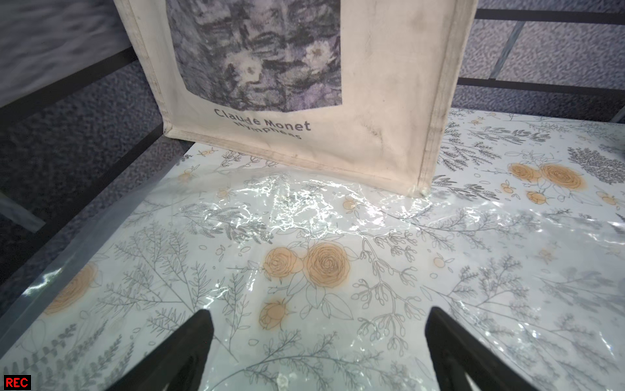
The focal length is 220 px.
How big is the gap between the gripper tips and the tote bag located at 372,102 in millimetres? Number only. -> 167
